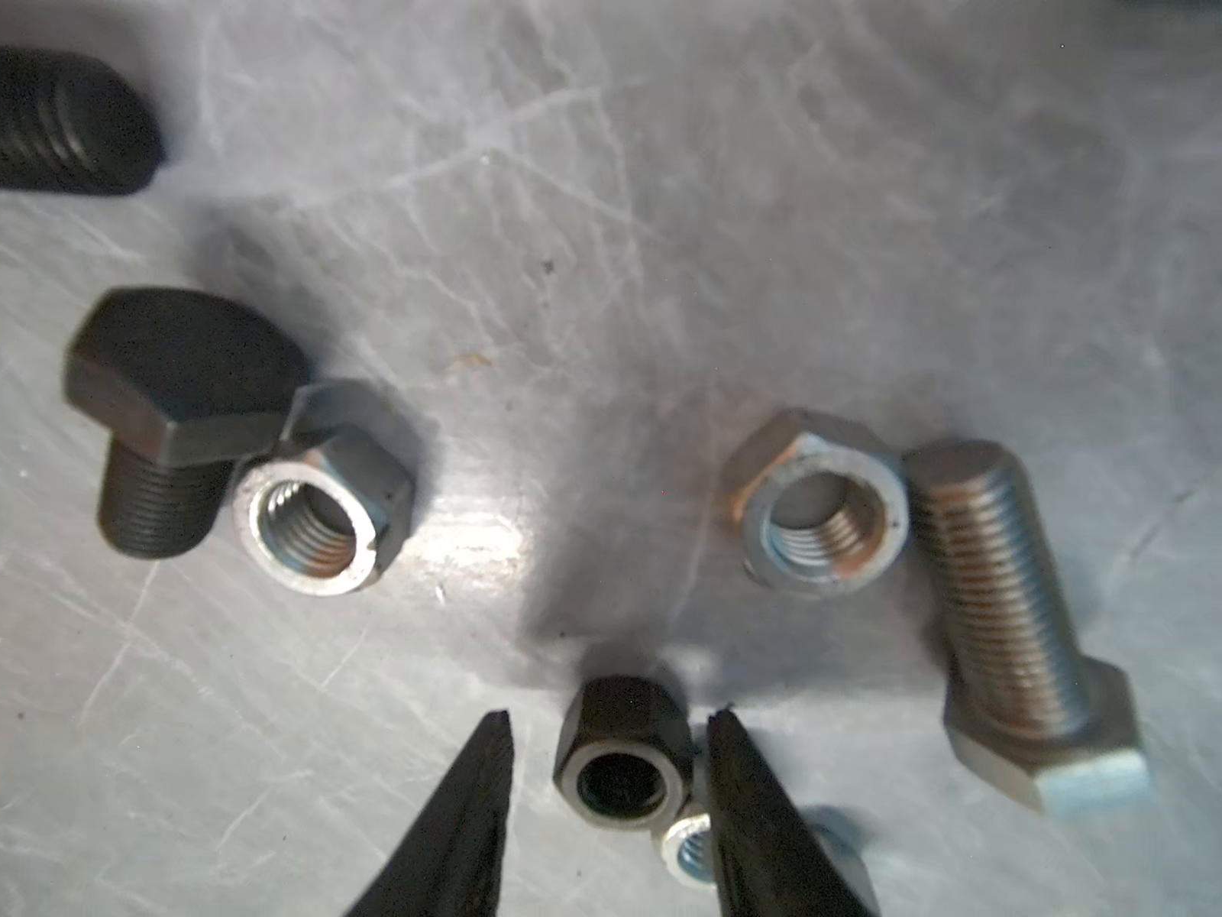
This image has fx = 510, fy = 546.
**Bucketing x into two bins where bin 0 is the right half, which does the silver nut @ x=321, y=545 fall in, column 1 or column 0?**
Column 1.

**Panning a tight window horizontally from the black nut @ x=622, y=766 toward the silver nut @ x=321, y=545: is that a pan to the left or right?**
Left.

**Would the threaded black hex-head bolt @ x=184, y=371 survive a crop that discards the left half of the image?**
No.

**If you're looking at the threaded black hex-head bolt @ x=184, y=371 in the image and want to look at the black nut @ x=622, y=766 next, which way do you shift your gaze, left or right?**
Right.

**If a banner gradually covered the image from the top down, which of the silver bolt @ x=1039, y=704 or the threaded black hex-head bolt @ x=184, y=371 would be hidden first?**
The threaded black hex-head bolt.

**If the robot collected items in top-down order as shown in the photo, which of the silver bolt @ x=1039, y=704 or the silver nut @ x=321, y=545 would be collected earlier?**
The silver nut.

